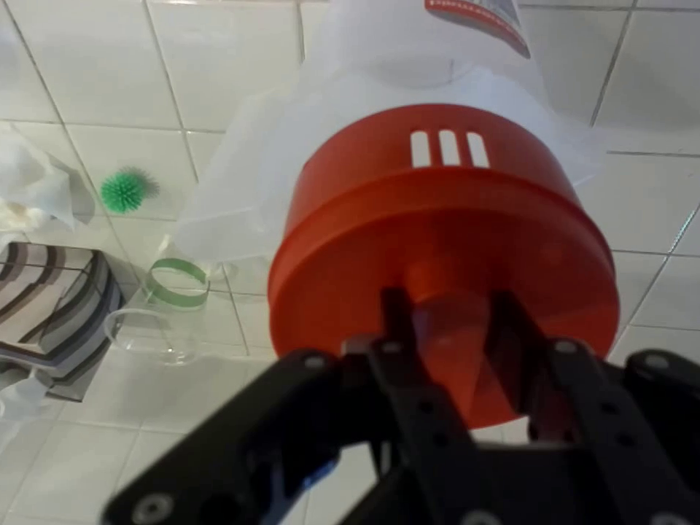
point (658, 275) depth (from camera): 52.3 cm
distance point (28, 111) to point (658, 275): 60.8 cm
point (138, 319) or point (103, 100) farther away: point (138, 319)
